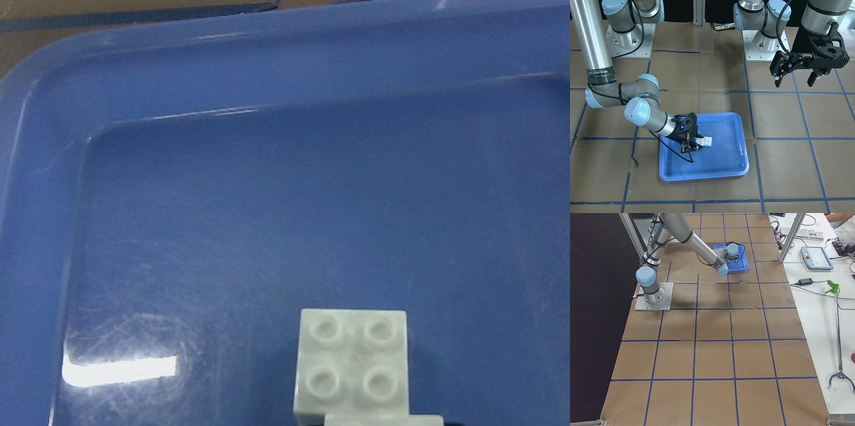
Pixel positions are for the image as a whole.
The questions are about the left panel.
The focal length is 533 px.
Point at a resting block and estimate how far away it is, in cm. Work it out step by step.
Position in the image: (352, 362)
Edge pixels: (297, 364), (407, 364)
Size in pixels = 407 - 297 = 110 px
True size ≈ 3.1 cm
Distance from the camera = focal length · true size / size in pixels = 533 · 3.1 / 110 = 15.0 cm
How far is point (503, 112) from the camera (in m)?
0.228
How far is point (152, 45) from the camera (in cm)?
21.2
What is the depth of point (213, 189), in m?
0.211
